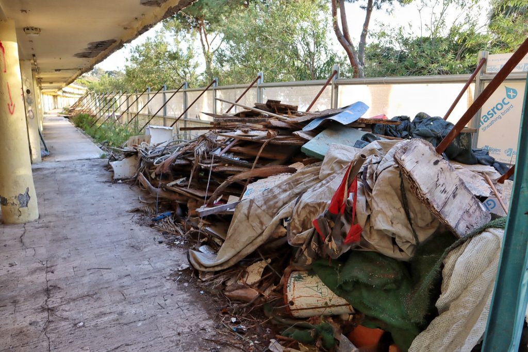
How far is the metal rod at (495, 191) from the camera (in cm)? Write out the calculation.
Edge pixels: (483, 172), (507, 214)
Physical size ≈ 41.9 cm
Size in the image = sqrt((507 - 483)^2 + (214 - 172)^2) = 48 px
Focal length ≈ 400 px
Depth = focal length * physical size / size in the image = 400 * 41.9 / 48 = 349.2 cm
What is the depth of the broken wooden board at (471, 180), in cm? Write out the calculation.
Edge pixels: (464, 167), (486, 197)
Physical size ≈ 34.1 cm
Size in the image = sqrt((486 - 464)^2 + (197 - 167)^2) = 37 px
Depth = focal length * physical size / size in the image = 400 * 34.1 / 37 = 368.6 cm
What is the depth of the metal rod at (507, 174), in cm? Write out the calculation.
Edge pixels: (497, 182), (515, 166)
Physical size ≈ 22.0 cm
Size in the image = sqrt((515 - 497)^2 + (182 - 166)^2) = 24 px
Depth = focal length * physical size / size in the image = 400 * 22.0 / 24 = 366.7 cm
